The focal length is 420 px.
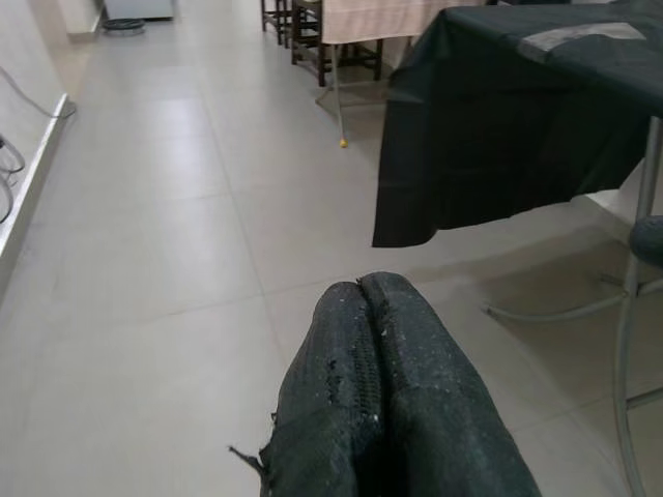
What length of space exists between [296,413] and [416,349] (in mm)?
21

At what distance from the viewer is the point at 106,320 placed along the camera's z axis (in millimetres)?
1057

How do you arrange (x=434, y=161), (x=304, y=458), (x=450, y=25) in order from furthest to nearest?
(x=434, y=161)
(x=450, y=25)
(x=304, y=458)

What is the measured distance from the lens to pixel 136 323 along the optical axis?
1057mm

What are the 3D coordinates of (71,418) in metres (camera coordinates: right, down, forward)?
(-0.552, 0.358, 0.872)

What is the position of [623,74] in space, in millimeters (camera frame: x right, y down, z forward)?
(334, -203, 488)

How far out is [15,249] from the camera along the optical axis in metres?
1.20

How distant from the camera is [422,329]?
72mm

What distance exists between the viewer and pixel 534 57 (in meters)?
0.60

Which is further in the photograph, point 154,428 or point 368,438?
point 154,428

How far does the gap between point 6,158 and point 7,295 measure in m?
0.45

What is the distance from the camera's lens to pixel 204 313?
1.10 m

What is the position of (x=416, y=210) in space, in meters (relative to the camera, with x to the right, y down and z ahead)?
(0.197, -0.090, 1.026)

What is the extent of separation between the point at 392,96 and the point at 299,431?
0.89 m

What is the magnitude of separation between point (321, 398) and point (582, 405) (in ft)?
3.52

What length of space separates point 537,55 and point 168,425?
0.94 m

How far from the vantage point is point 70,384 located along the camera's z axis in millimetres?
925

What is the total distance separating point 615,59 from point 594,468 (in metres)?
0.76

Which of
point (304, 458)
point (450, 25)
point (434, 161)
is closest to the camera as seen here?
point (304, 458)

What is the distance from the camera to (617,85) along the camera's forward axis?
1.608 ft

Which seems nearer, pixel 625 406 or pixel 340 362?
pixel 340 362

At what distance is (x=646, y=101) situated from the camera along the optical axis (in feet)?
1.51
